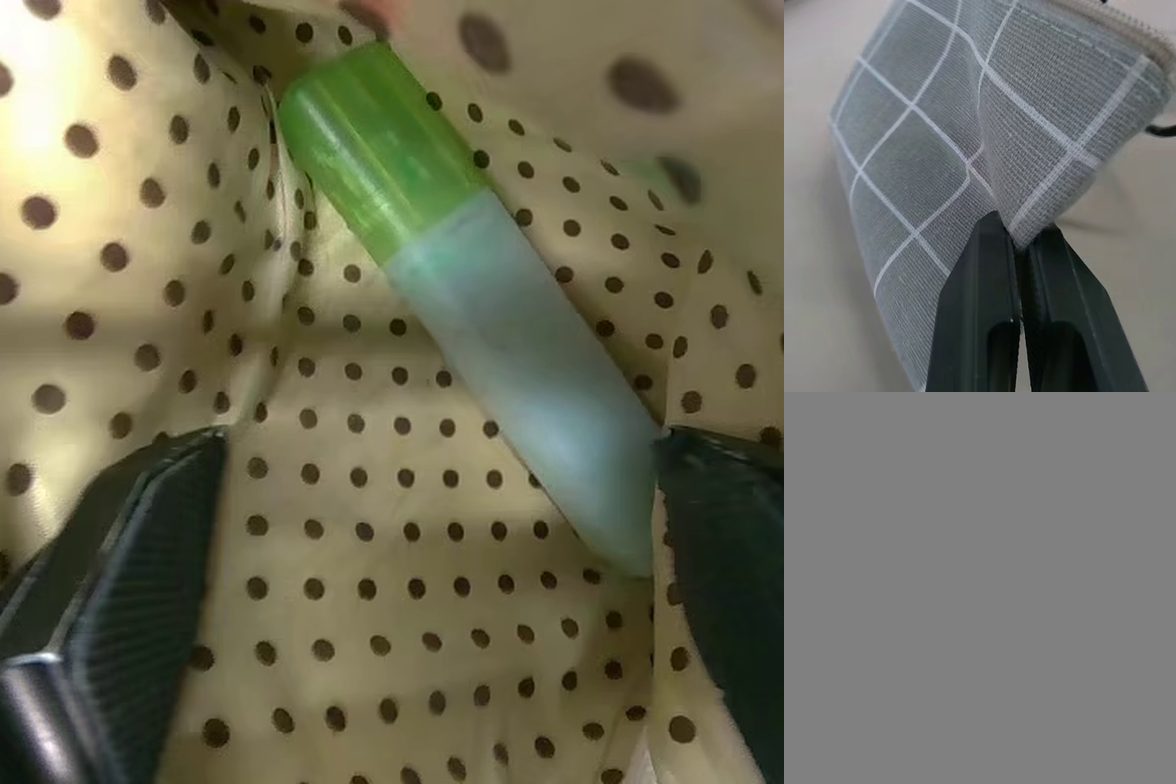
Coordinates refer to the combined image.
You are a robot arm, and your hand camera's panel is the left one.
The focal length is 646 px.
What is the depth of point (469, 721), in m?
0.11
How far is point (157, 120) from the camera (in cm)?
8.2
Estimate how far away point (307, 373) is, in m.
0.12
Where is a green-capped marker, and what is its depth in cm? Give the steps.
Location: (467, 296)
Edge pixels: (313, 67), (649, 505)
Span in pixels = sqrt((649 - 313)**2 + (505 - 67)**2) = 552 px
Physical span ~ 9.6 cm
Depth = focal length * physical span / span in pixels = 646 * 9.6 / 552 = 11.2 cm
